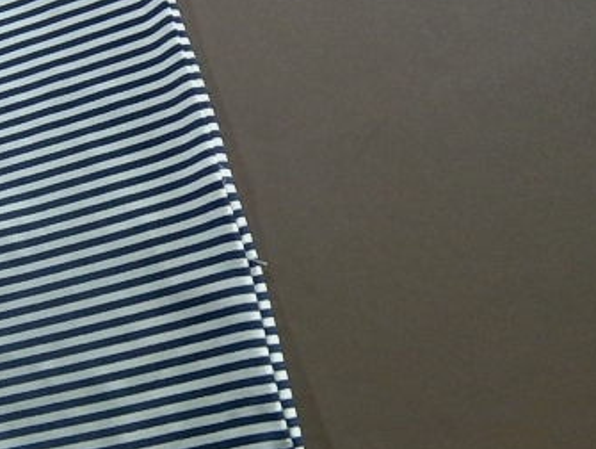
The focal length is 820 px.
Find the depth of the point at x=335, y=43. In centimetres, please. 30.4 cm
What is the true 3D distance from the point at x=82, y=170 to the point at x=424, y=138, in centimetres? 13.0 cm
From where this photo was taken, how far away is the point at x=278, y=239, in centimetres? 29.9 cm
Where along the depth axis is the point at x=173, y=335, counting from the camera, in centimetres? 29.9 cm
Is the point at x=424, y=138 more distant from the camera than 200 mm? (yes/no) yes
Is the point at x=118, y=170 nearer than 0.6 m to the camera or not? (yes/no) yes
